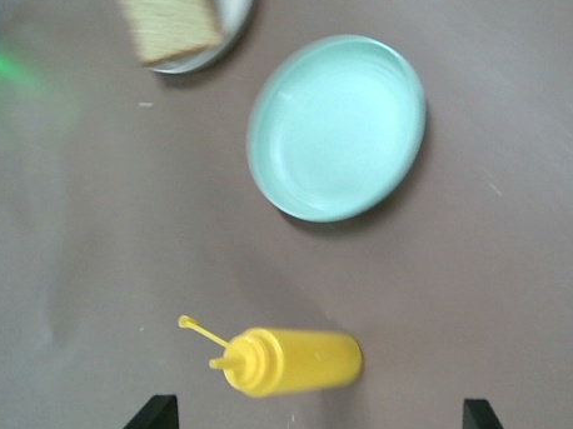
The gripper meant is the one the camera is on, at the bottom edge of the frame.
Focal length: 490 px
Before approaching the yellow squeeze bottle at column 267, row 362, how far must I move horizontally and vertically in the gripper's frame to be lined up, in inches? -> 2.0 in to the left and 1.9 in down
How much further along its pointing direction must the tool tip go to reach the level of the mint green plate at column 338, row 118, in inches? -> 14.7 in
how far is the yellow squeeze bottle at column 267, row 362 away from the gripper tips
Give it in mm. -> 180 mm
